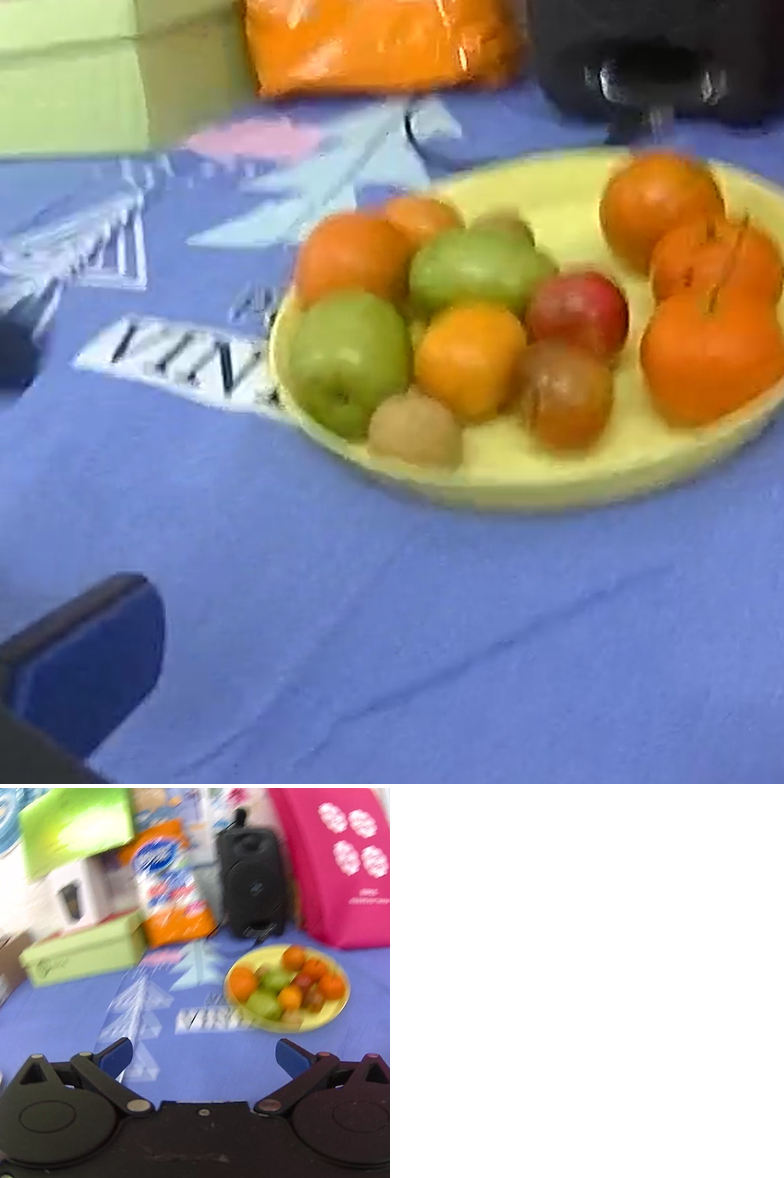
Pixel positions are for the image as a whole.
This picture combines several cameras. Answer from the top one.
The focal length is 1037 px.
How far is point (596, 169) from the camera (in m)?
0.421
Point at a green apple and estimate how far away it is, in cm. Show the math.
Location: (350, 350)
Edges: (343, 290), (343, 441)
Span in pixels = 441 - 290 = 151 px
True span ~ 4.8 cm
Distance from the camera = focal length * true span / span in pixels = 1037 * 4.8 / 151 = 33.0 cm
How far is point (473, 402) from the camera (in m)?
0.307
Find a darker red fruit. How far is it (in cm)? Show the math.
Location: (567, 398)
Edges: (519, 394), (611, 406)
Span in pixels = sqrt((611 - 519)**2 + (406 - 394)**2) = 93 px
True span ~ 2.7 cm
Distance from the camera = focal length * true span / span in pixels = 1037 * 2.7 / 93 = 30.1 cm
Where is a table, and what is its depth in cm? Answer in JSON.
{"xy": [476, 551], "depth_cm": 27.0}
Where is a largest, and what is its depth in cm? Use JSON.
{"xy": [714, 350], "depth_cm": 28.5}
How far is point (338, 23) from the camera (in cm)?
54.8
